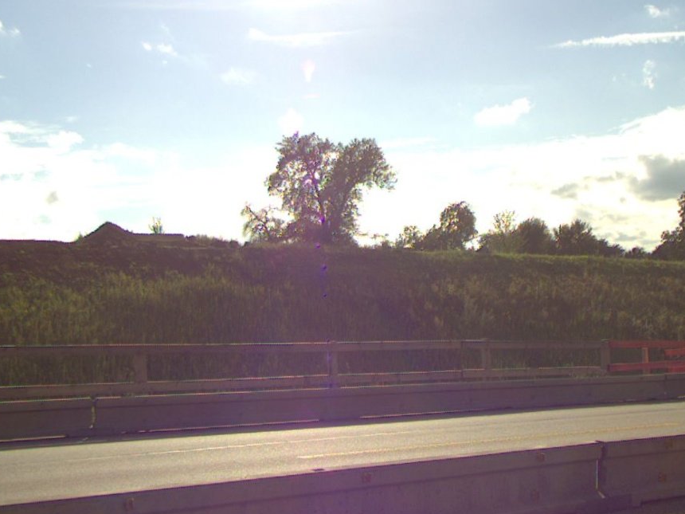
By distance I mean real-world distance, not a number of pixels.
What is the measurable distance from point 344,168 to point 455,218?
11.8 metres

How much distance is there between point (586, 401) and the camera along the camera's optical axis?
14.6 m

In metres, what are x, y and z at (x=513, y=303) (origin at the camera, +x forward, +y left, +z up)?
(60.30, -13.04, -3.43)

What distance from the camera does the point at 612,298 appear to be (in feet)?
218

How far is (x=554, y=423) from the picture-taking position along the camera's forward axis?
1077cm

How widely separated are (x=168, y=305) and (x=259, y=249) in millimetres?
11209

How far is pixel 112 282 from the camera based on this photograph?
4551 cm

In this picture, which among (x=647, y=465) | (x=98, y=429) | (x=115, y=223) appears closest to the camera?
(x=647, y=465)

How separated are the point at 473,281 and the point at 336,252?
10.6m

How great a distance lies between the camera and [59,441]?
970cm

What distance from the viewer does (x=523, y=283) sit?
63.0 m

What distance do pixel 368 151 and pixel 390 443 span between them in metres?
67.6

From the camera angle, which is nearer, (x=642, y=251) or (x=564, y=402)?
(x=564, y=402)

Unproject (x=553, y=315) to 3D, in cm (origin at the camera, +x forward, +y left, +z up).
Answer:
(6058, -1627, -432)

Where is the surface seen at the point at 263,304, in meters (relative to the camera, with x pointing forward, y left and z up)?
(49.12, 5.03, -2.86)

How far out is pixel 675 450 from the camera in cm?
653

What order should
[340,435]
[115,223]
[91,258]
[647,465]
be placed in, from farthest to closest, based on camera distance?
1. [115,223]
2. [91,258]
3. [340,435]
4. [647,465]

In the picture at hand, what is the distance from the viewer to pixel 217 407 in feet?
38.9

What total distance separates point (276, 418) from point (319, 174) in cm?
6872

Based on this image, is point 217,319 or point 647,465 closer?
point 647,465

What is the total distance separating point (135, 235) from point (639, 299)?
141ft

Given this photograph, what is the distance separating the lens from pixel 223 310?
47.1 metres

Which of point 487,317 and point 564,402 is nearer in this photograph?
point 564,402
